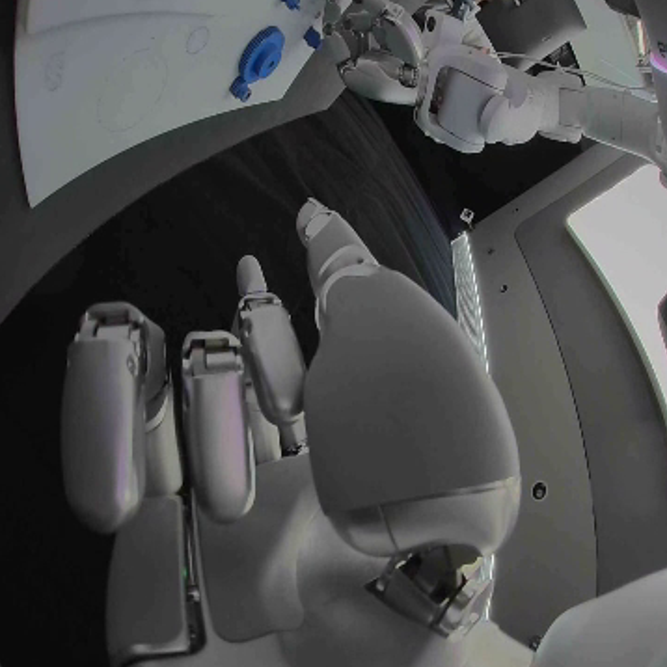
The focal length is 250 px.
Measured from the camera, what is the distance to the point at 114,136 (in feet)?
0.41

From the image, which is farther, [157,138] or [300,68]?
[300,68]

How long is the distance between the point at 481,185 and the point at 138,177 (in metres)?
3.11

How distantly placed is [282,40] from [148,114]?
0.16m

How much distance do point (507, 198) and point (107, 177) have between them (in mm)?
3384

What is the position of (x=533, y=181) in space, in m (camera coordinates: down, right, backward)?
(-1.385, 2.428, -2.228)

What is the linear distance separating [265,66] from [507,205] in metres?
3.20

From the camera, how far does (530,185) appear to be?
2.25m

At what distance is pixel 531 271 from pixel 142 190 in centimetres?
253.7

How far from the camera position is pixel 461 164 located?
7.456ft

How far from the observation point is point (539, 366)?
4.559 ft

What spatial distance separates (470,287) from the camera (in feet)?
7.35

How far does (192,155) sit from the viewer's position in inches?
10.87

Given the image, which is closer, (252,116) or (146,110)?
(146,110)

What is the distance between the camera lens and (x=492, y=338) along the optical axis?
1771 millimetres

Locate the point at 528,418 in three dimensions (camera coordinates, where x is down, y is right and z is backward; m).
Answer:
(0.450, 1.228, -1.294)

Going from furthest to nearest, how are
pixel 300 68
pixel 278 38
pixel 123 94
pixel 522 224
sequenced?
1. pixel 522 224
2. pixel 300 68
3. pixel 278 38
4. pixel 123 94

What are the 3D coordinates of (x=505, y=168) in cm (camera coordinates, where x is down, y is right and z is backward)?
(-144.1, 198.2, -221.2)

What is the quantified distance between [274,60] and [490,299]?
230.1 centimetres

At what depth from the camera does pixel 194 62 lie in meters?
0.14

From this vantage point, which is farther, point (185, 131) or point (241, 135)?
point (241, 135)

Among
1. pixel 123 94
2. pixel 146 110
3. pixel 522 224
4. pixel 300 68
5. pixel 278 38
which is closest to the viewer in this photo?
pixel 123 94

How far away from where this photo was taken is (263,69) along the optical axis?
0.20 m
